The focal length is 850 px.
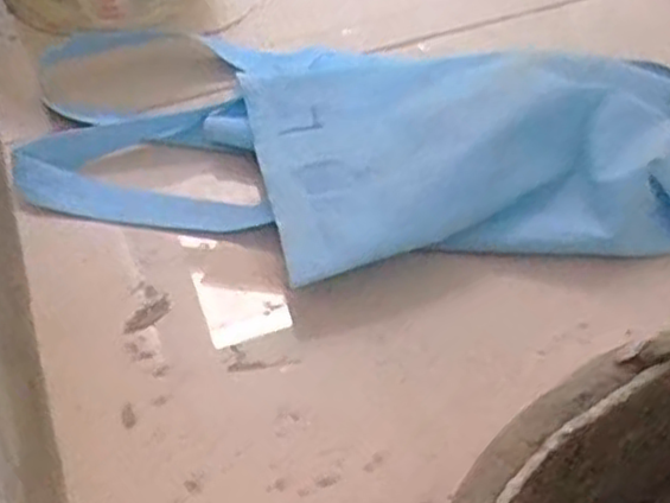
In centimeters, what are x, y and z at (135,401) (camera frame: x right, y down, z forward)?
(-11.5, 8.6, 49.0)

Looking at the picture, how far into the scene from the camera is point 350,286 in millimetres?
532

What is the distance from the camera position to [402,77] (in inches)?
23.41

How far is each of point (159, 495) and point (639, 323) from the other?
29.9cm

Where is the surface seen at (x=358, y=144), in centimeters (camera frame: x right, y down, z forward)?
(1.6, -7.0, 55.4)

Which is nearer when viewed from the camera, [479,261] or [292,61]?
[479,261]

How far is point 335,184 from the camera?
1.763 ft

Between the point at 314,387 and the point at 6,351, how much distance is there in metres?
0.170

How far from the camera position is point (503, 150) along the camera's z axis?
1.738ft

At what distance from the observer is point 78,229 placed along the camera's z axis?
562 millimetres

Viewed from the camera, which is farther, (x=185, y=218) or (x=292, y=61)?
(x=292, y=61)

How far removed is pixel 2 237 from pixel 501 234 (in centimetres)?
30.5

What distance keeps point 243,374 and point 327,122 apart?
179mm

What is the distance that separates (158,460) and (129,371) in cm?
6.0

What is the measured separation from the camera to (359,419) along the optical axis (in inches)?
19.15

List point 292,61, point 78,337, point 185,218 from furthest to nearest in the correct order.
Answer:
point 292,61 > point 185,218 > point 78,337

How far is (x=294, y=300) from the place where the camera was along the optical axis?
20.80 inches

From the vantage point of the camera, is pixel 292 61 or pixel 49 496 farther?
pixel 292 61

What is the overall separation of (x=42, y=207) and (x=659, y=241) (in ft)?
1.320

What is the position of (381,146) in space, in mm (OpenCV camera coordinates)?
(30, -68, 550)

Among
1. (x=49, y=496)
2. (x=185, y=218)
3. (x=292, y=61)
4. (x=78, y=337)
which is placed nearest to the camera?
(x=49, y=496)

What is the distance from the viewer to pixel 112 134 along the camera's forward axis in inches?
23.26

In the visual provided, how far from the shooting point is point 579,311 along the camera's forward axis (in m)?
0.518
